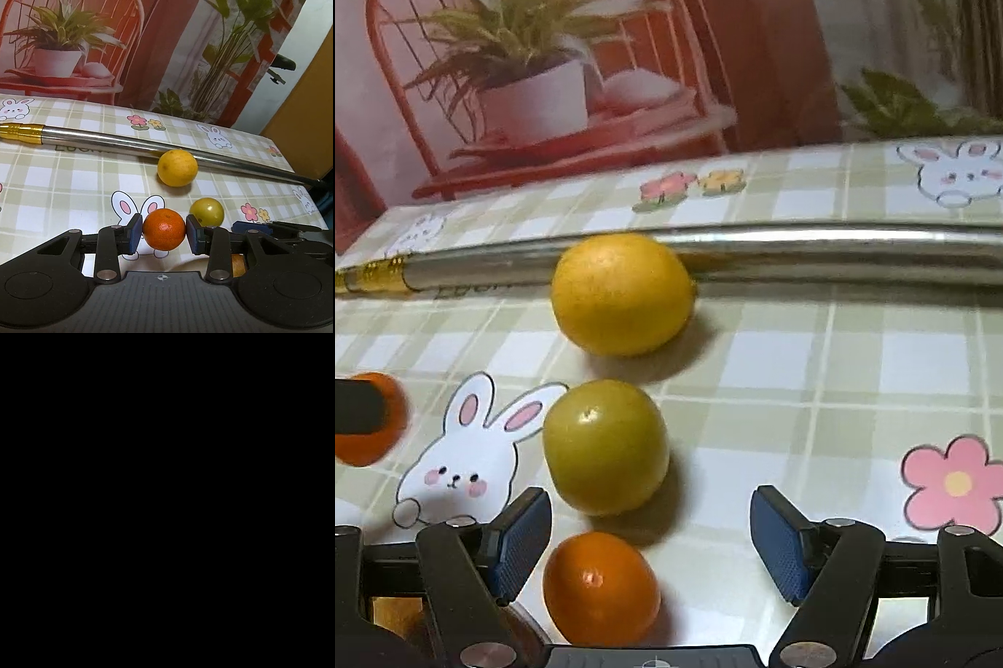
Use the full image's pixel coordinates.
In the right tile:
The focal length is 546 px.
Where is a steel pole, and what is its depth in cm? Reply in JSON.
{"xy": [928, 257], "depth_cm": 20.7}
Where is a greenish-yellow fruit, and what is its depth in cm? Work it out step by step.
Location: (605, 447)
Edges: (585, 382), (628, 511)
Apparent size = √((628 - 585)² + (511 - 382)²) = 136 px
Real size ≈ 4.7 cm
Distance = focal length · real size / apparent size = 546 · 4.7 / 136 = 18.9 cm
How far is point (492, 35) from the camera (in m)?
0.522
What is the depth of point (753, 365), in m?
0.231
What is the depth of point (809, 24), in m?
0.446
